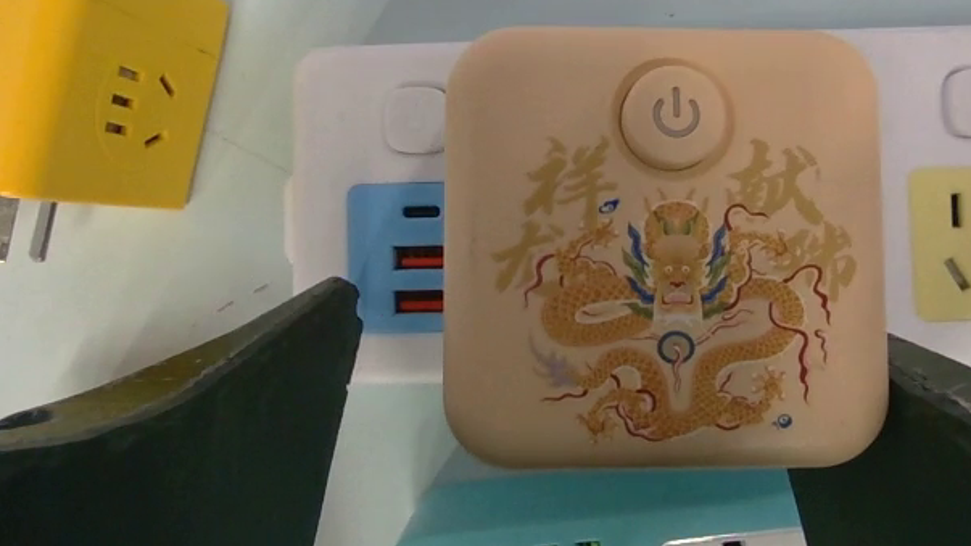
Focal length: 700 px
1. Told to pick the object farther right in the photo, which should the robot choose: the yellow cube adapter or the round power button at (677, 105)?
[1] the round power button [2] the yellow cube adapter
[1]
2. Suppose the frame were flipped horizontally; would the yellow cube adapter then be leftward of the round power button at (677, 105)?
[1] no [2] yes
[1]
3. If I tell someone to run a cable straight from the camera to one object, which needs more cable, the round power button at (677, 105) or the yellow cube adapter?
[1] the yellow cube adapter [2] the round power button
[1]
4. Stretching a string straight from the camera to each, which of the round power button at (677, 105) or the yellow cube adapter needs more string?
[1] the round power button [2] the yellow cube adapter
[2]
